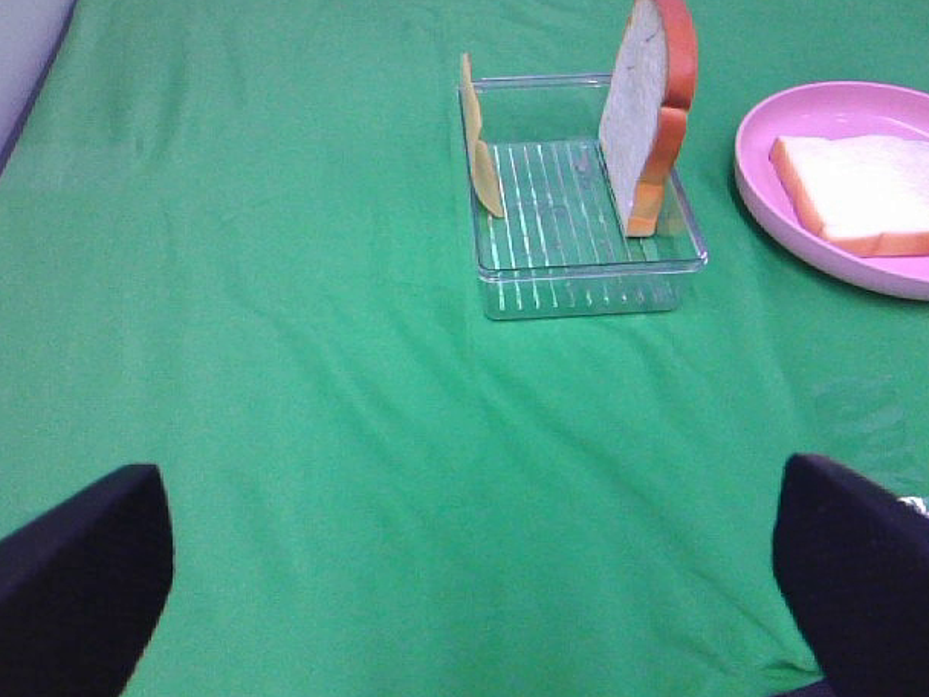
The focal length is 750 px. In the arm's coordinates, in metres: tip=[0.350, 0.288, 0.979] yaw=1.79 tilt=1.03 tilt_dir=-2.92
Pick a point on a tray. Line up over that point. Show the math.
Tray: at (547, 187)
Going straight down, the gripper lands: below the picture
Error right in the picture ≈ 0.062 m
Error up in the picture ≈ 0.354 m
Picture right, in the arm's axes = (cos(yaw), sin(yaw)) = (cos(1.79), sin(1.79)) = (-0.217, 0.976)
Picture up, in the arm's axes = (-sin(yaw), cos(yaw)) = (-0.976, -0.217)
Move = error right × picture right + error up × picture up = 0.062 × (-0.217, 0.976) + 0.354 × (-0.976, -0.217) = (-0.359, -0.016) m
New position = tip + move = (0.350, 0.288) + (-0.359, -0.016) = (-0.009, 0.272) m
Distance to move = √((-0.359)² + (-0.016)²) = 0.359 m
Lined up before moving (within 0.02 m)? 0.359 ≥ 0.02, so no
